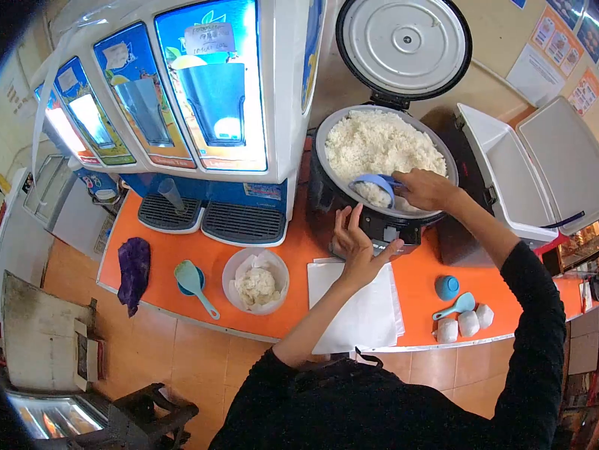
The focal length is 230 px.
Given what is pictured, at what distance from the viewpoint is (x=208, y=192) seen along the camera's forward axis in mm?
669

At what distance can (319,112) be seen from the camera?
0.743 m

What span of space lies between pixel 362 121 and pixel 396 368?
1.449 metres

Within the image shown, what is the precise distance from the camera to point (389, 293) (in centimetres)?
65.5

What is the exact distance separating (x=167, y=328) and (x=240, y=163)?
5.058ft

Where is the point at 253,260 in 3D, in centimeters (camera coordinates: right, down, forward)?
(-12.7, 9.7, 62.7)

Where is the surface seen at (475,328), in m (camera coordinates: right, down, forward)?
(0.574, 0.346, 0.540)

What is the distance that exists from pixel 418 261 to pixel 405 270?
6.6 cm

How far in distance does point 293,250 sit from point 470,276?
1180 millimetres

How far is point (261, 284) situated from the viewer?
58.8 centimetres

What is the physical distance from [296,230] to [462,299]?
0.632m

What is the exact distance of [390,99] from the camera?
560mm

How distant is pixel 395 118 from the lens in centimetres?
53.2

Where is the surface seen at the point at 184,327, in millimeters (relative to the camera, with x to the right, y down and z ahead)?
(-759, 650, 1248)

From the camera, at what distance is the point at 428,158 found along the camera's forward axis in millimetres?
458

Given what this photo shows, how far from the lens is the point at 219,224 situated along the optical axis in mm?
656

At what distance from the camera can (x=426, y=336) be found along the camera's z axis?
1.892 feet
